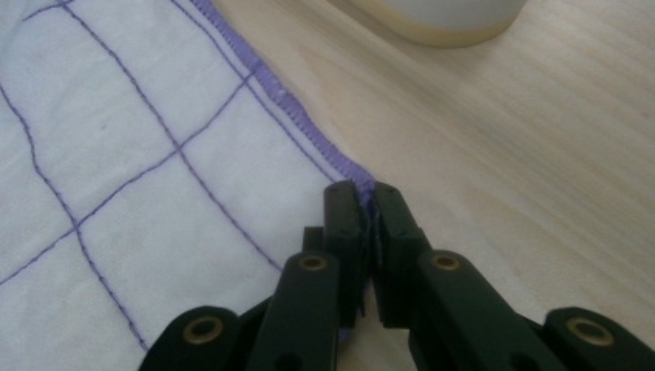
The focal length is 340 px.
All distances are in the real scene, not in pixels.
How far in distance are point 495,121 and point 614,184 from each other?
4.4 cm

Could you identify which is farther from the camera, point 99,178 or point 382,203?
point 99,178

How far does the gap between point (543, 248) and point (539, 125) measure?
0.147ft

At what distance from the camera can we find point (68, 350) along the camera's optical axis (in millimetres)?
111

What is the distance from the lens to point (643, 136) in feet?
0.387

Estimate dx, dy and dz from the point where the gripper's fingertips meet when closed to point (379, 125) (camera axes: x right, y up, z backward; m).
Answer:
(0.011, 0.029, -0.015)

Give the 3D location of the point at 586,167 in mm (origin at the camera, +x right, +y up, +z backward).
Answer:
(90, 6, -116)

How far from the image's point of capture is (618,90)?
4.88 inches

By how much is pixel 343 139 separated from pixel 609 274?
0.097 metres

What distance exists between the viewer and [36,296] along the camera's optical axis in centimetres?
11.7

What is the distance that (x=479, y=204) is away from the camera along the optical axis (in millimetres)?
115

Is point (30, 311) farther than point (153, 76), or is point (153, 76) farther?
point (153, 76)

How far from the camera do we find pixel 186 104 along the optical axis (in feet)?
0.447

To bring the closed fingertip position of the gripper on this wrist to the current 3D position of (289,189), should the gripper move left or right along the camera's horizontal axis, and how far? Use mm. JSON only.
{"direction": "left", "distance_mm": 22}

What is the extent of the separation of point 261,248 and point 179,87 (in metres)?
0.077

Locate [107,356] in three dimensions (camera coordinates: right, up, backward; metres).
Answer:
(-0.072, -0.056, -0.109)

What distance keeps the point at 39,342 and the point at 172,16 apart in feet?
0.451

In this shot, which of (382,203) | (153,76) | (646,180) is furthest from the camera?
(153,76)

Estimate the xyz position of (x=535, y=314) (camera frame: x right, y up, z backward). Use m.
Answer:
(0.065, -0.040, -0.103)

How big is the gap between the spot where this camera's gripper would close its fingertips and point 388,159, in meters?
0.023

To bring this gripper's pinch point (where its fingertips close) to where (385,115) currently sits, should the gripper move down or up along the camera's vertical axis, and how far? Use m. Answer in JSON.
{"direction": "up", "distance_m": 0.033}

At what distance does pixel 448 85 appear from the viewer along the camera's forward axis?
0.426 feet

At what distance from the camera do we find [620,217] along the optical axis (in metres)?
0.110

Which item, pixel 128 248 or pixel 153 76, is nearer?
pixel 128 248

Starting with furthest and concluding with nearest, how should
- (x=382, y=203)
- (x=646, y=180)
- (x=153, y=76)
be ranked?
(x=153, y=76)
(x=646, y=180)
(x=382, y=203)

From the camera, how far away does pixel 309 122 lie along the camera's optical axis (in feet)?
0.425
